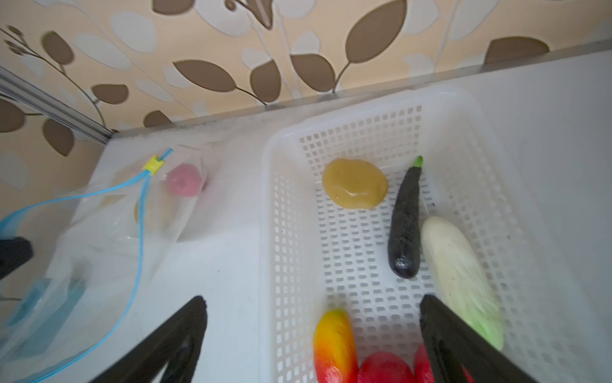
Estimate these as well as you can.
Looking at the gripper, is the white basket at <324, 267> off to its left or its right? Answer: Hmm, right.
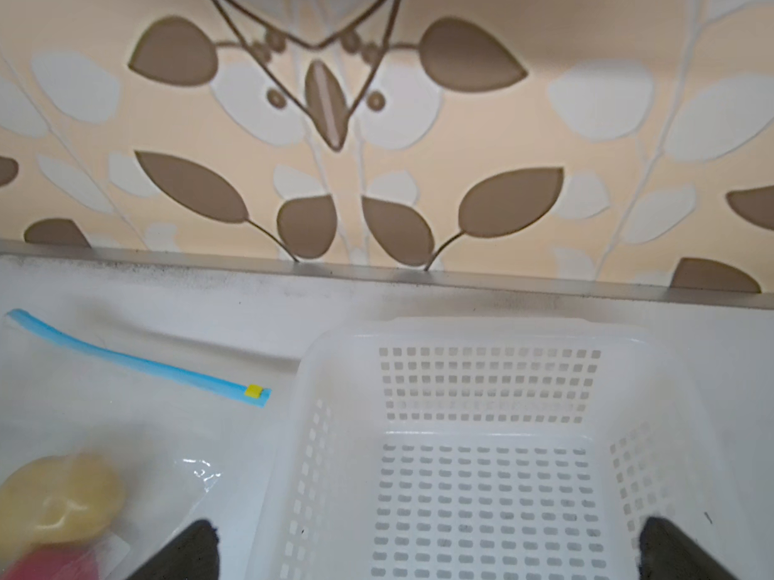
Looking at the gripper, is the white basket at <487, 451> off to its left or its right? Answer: Hmm, right.
